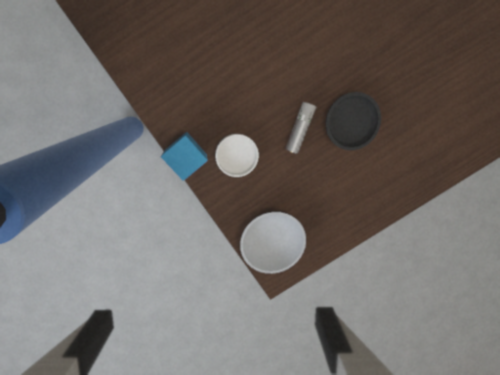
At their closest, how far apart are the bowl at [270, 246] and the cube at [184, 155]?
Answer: ~10.3 centimeters
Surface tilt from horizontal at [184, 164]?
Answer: ~0 deg
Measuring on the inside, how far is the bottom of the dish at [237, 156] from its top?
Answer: ~1.2 centimeters
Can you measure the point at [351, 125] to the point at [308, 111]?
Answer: ~7.1 centimeters
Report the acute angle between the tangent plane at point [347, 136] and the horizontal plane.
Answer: ~0 deg
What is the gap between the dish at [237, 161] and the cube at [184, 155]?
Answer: ~1.1 centimeters
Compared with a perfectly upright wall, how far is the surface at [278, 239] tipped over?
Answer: ~89 deg
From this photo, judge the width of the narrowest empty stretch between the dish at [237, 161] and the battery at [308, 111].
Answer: ~3.9 centimeters
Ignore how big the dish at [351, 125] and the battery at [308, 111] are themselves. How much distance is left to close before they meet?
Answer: ~1.8 centimeters
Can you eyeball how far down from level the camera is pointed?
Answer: ~72 deg
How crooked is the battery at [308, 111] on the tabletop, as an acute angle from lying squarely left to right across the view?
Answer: ~70 deg
